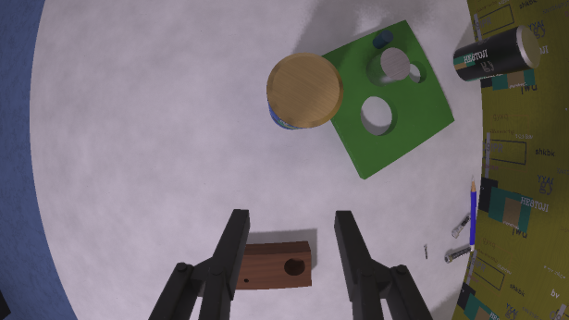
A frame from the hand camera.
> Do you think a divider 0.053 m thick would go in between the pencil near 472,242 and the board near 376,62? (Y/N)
Y.
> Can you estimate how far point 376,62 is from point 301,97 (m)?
0.137
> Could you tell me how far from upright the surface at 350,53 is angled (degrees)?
90
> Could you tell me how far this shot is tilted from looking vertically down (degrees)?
7
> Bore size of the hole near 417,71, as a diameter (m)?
0.030
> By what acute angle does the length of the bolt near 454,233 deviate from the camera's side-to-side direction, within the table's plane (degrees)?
45
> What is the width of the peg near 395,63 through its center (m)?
0.036
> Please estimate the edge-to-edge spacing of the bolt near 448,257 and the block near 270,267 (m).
0.225
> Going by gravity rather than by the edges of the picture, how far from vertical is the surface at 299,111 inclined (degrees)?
90
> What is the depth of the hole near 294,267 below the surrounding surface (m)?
0.020
